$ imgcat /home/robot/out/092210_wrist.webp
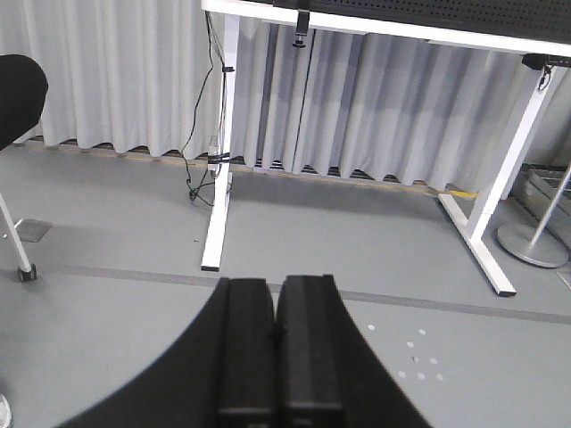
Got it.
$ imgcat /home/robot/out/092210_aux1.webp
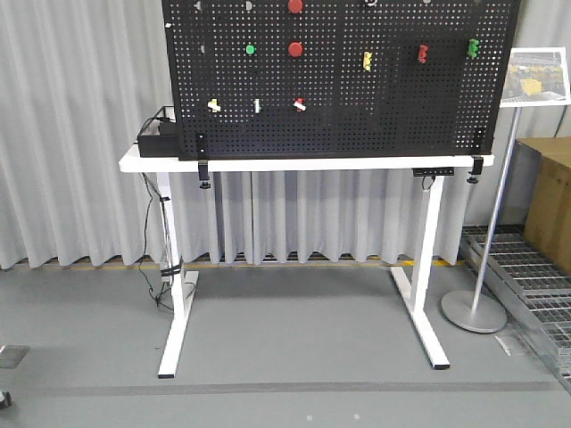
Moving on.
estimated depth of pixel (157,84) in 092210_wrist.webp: 1.93m
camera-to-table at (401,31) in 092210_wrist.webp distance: 1.15m
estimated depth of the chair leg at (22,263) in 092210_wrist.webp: 1.28m
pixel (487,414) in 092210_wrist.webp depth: 1.14m
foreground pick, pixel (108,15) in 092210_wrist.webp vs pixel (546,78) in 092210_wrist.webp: Pixel (546,78) in 092210_wrist.webp
